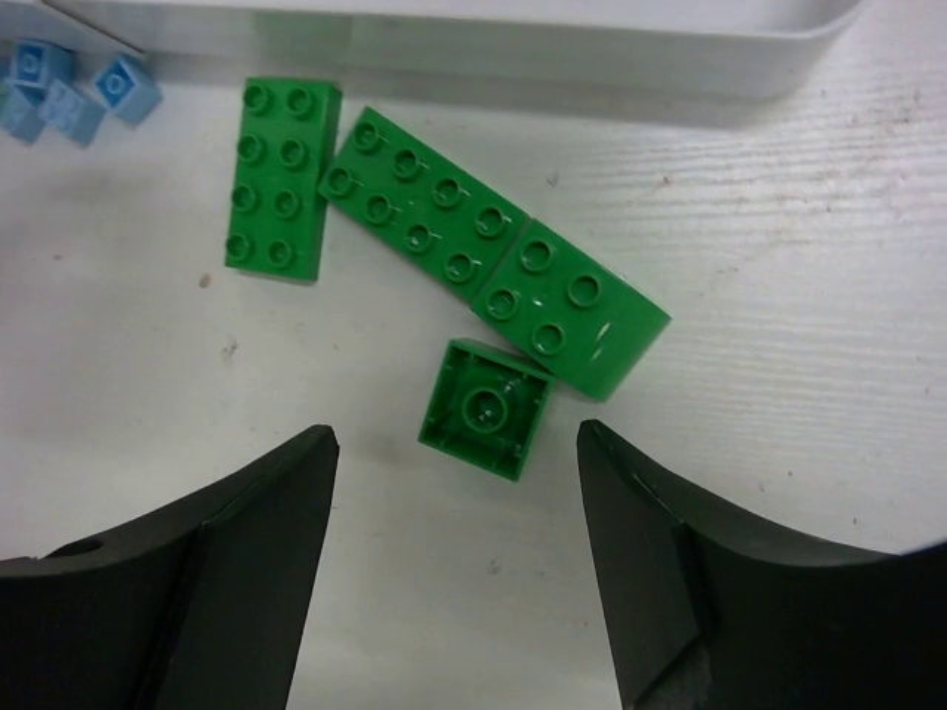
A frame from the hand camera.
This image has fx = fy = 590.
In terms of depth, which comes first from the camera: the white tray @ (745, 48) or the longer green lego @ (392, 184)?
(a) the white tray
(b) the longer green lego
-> a
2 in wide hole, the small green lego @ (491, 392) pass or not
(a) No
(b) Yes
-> b
